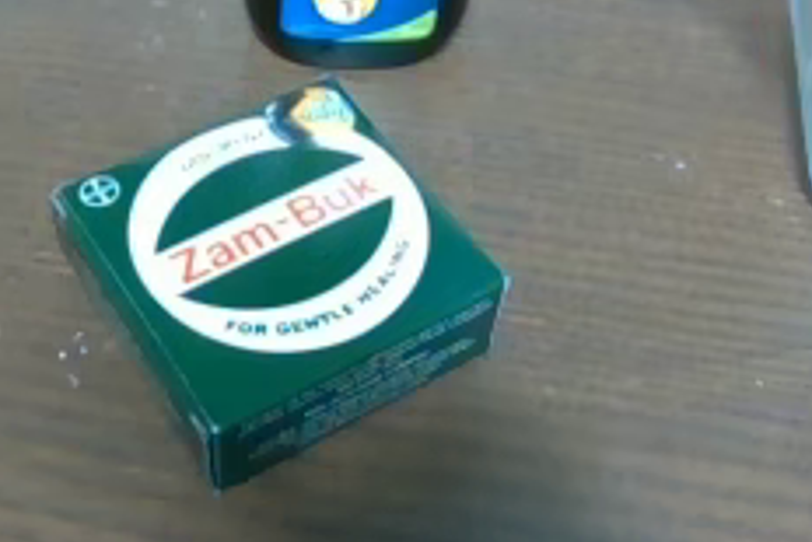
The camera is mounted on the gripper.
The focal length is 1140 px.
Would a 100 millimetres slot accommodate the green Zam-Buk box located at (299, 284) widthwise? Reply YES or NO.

YES.

